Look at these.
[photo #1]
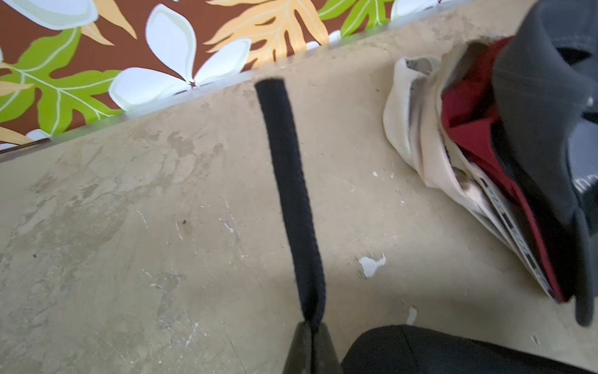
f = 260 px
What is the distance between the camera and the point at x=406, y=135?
294 millimetres
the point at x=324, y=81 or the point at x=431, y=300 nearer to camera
the point at x=431, y=300
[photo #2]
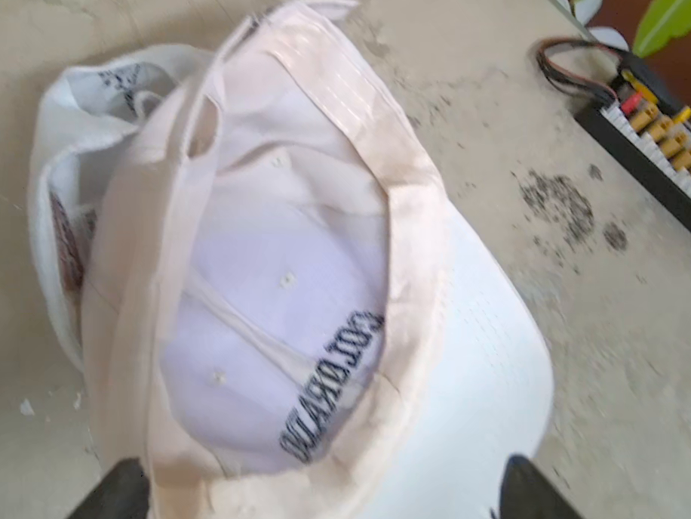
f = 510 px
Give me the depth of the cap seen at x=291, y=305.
276 millimetres
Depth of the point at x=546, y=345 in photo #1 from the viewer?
235 millimetres
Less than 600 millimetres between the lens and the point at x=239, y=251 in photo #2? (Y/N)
Y
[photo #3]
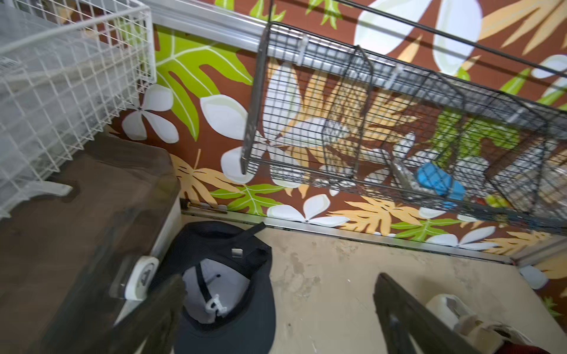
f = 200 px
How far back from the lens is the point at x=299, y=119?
347 millimetres
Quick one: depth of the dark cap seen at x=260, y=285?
366 millimetres
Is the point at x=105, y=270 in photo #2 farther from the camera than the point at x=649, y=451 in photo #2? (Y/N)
N
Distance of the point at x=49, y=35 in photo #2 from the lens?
307 millimetres
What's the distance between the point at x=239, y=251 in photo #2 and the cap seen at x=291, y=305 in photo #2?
39 millimetres
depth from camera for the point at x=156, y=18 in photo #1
360 millimetres
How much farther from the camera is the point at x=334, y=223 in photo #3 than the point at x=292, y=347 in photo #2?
298 millimetres
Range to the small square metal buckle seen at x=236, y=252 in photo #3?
382 millimetres
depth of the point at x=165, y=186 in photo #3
322 millimetres
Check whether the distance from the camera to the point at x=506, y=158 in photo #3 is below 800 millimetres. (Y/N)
Y
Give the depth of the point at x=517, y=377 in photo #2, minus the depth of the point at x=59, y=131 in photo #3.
117 millimetres
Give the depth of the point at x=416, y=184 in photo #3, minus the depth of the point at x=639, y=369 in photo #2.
-60 millimetres
